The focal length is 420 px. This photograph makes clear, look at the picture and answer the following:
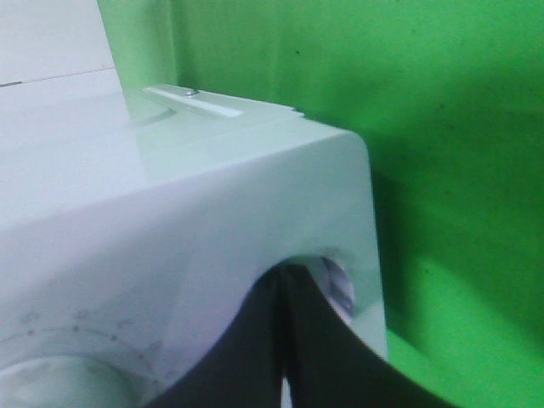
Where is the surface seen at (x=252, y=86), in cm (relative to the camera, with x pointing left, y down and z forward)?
(0.9, -4.8, 20.0)

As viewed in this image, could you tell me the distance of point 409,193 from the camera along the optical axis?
121mm

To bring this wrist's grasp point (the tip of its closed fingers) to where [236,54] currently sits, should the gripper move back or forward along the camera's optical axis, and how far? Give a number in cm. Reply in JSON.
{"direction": "forward", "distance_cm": 8.8}

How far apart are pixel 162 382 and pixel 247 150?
5.7 cm

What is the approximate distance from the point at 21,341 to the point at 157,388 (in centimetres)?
3.0

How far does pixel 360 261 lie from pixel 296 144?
0.037 metres

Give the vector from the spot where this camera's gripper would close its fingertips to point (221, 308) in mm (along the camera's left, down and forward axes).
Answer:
(12, -3, -20)

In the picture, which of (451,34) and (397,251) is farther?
(397,251)

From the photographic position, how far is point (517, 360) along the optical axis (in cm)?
10.0

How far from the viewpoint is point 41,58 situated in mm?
678

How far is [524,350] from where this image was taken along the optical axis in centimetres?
9.8

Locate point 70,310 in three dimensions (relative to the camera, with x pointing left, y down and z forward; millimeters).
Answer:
(41, 25, 87)

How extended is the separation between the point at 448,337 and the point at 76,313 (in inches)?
3.83

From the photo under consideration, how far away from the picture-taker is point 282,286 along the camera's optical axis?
10.3 centimetres

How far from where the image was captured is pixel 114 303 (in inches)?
3.56

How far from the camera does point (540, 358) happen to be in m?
0.094

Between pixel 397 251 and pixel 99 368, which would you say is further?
pixel 397 251

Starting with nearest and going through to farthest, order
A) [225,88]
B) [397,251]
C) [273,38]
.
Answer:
1. [397,251]
2. [273,38]
3. [225,88]

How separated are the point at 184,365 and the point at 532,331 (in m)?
0.079

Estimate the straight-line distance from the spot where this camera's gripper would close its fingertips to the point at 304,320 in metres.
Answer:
0.035

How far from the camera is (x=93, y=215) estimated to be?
86 mm

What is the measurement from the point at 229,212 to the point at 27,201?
4.3cm

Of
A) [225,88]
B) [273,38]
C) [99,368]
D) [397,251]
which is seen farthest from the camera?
[225,88]

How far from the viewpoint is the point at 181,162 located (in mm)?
104

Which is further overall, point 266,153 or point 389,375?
point 266,153

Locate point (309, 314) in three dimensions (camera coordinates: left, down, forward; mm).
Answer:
(-8, 27, 91)

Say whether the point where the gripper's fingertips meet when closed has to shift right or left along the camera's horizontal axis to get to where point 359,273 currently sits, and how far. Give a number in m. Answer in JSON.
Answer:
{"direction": "right", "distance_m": 0.024}
